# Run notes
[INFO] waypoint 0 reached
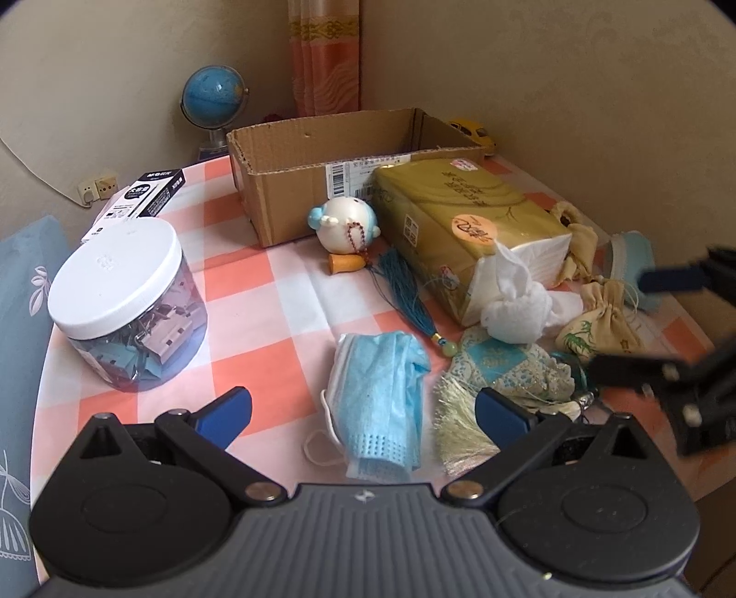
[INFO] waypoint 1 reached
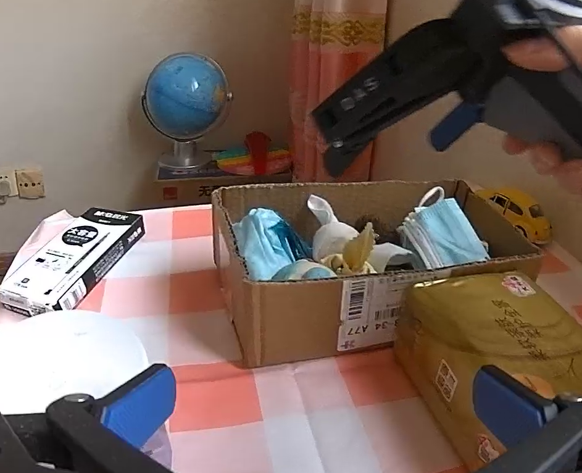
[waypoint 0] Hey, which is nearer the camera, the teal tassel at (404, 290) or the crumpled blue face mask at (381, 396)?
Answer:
The crumpled blue face mask.
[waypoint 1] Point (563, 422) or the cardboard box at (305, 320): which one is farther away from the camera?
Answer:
The cardboard box at (305, 320).
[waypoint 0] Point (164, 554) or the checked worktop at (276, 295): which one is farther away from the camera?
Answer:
The checked worktop at (276, 295).
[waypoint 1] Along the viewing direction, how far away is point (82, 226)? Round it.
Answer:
About 41 cm.
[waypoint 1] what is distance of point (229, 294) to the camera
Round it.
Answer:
About 32 cm.
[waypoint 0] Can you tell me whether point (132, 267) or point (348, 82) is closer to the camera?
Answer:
Point (132, 267).
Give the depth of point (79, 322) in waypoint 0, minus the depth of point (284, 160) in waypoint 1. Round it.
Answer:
-102 cm.
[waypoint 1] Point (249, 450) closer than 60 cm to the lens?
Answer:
Yes.
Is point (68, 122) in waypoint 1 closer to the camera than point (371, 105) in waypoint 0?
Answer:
No.
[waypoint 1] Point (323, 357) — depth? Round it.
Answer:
About 30 cm.
